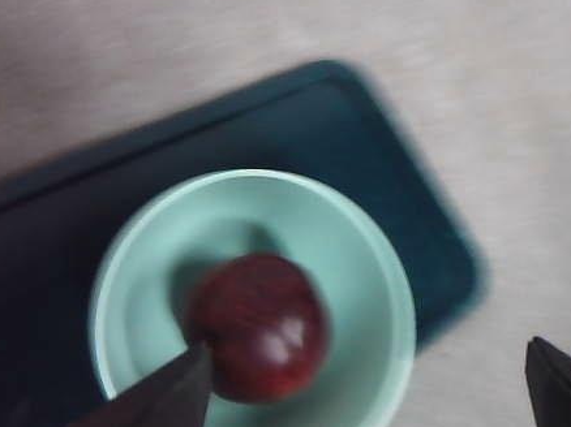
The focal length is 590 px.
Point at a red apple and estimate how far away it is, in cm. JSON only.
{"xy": [254, 309], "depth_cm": 23.0}
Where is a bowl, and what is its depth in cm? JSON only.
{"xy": [365, 363], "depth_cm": 25.5}
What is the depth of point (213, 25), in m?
0.321
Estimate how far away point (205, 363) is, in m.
0.119
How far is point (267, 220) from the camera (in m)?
0.277
